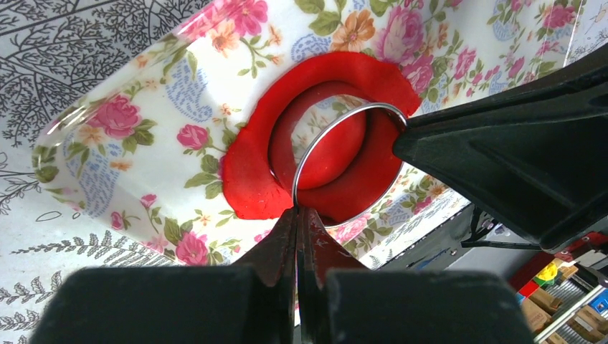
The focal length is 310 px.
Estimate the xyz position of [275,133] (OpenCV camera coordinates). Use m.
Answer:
(-0.014, -0.020, 0.150)

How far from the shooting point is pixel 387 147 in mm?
167

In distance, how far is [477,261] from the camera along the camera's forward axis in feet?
1.567

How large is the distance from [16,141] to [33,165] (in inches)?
0.42

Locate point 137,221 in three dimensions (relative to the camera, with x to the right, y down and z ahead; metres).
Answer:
(-0.076, 0.021, 0.138)

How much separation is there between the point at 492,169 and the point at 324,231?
3.65 inches

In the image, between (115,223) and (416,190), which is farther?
(416,190)

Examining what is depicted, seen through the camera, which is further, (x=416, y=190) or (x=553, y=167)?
(x=416, y=190)

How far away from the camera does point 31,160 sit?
0.114 m

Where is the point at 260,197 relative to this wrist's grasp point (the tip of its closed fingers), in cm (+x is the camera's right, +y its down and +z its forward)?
(-2.3, -0.6, 2.2)

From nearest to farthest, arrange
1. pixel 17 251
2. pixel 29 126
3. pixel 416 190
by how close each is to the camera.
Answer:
1. pixel 29 126
2. pixel 17 251
3. pixel 416 190

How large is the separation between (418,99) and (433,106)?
2.1cm

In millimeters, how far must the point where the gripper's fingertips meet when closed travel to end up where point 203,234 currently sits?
59

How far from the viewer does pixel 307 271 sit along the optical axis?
0.072 metres

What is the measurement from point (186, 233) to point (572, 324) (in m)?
4.153

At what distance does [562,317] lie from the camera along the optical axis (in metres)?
3.034

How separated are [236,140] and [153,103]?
4.0cm

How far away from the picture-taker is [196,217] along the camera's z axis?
0.160m

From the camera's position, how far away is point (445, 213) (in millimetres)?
327

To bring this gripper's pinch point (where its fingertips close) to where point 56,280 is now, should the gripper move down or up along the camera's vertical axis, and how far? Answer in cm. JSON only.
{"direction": "down", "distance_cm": 3.2}

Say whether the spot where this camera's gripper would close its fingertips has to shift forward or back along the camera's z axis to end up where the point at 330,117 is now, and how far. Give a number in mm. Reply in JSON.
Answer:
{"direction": "back", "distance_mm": 18}

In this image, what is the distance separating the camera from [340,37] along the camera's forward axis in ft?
0.472

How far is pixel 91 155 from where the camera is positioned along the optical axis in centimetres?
11.6

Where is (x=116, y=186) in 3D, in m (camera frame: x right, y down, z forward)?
(-0.078, 0.005, 0.127)

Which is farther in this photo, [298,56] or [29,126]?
[298,56]

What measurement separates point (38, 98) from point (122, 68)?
30 millimetres

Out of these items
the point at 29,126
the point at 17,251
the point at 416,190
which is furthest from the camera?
the point at 416,190
